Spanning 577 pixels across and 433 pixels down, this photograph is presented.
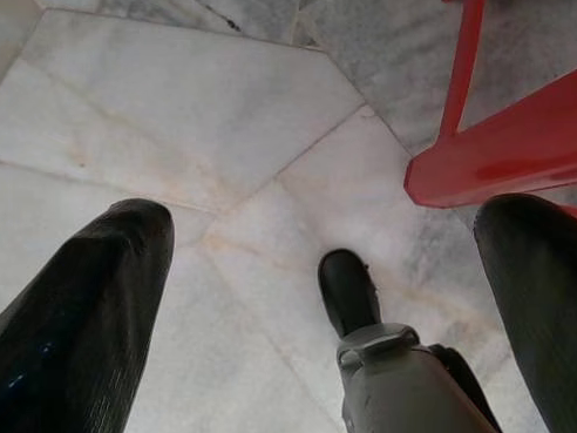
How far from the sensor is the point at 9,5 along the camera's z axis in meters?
0.682

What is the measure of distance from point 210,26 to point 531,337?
0.668 metres

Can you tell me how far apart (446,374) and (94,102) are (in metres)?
0.598

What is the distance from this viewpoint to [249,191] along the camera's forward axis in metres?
0.670

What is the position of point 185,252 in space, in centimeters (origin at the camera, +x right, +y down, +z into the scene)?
(-14.3, 5.1, 67.4)

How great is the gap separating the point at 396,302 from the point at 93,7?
1.966 feet

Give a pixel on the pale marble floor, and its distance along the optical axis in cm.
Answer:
[174, 109], 67.2 cm

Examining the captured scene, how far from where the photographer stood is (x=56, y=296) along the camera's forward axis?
0.214ft

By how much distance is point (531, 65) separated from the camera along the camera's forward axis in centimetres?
64.4

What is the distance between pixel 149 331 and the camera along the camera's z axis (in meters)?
0.093

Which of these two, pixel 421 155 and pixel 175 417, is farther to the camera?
pixel 175 417

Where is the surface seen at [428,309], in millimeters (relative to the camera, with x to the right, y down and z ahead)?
(192, 127, 663)

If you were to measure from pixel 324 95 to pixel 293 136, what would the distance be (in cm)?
7.1

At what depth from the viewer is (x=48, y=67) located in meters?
0.681

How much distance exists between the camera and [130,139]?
676 mm

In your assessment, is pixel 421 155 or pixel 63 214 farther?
pixel 63 214

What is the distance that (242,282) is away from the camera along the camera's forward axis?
2.205ft
